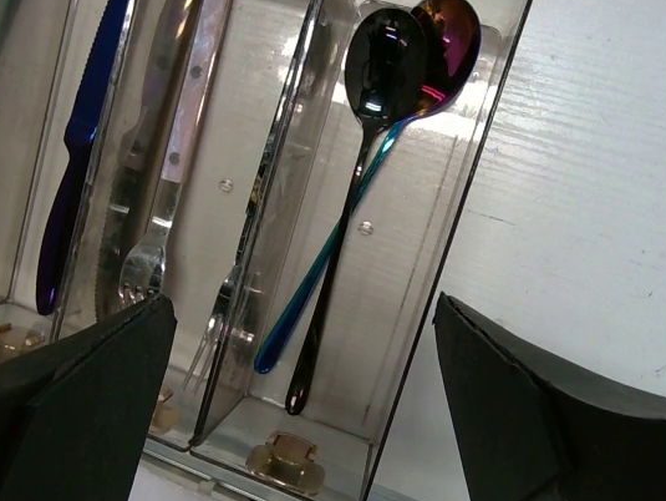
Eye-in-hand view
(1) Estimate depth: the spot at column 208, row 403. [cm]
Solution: 22 cm
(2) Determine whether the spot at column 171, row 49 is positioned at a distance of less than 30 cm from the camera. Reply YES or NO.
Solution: YES
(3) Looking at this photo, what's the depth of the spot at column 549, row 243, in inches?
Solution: 9 in
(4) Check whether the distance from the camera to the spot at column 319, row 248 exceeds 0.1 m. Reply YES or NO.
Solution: YES
